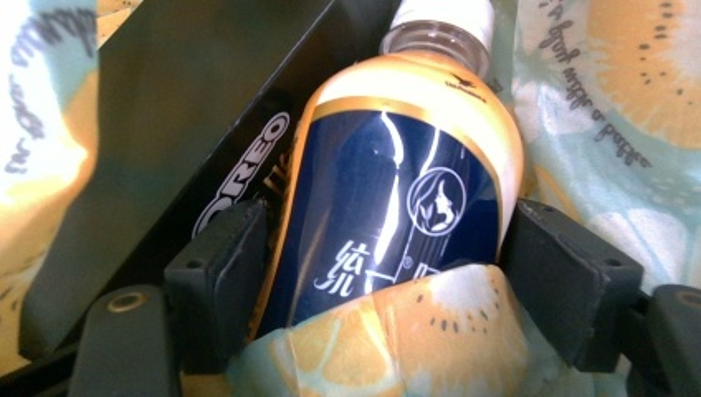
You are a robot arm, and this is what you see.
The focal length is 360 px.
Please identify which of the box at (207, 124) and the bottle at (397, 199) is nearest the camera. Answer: the bottle
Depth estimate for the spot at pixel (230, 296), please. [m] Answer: 0.074 metres
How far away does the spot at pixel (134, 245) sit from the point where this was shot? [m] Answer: 0.105 metres
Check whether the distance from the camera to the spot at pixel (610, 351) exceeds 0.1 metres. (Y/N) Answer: N
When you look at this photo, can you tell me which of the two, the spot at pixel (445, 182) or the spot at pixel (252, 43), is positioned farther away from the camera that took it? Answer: the spot at pixel (252, 43)
